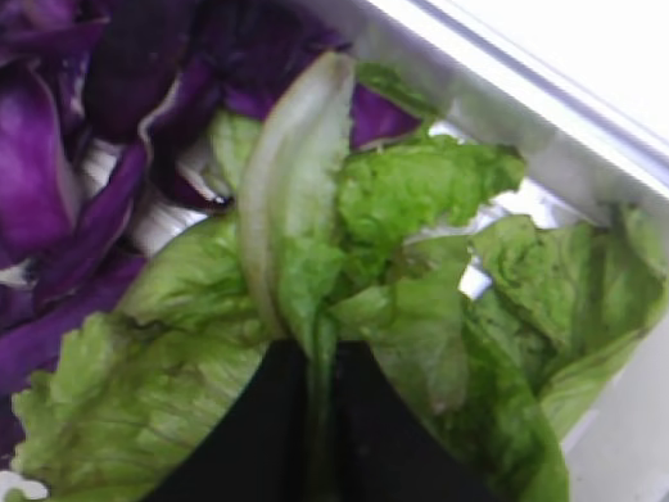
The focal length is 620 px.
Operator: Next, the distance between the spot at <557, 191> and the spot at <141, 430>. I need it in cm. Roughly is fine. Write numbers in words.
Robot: Ten centimetres
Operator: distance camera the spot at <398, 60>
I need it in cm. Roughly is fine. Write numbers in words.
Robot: Twelve centimetres
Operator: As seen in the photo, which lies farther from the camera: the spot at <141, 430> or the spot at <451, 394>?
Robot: The spot at <141, 430>
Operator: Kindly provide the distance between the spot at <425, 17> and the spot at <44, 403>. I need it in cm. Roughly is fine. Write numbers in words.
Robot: Ten centimetres
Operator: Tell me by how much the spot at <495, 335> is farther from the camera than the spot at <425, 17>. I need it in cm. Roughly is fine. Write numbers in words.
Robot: Two centimetres
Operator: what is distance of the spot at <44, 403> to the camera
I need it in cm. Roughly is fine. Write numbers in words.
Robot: Twelve centimetres
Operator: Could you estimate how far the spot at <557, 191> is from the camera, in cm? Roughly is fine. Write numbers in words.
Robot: Thirteen centimetres
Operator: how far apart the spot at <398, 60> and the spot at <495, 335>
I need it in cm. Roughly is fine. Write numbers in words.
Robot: Six centimetres
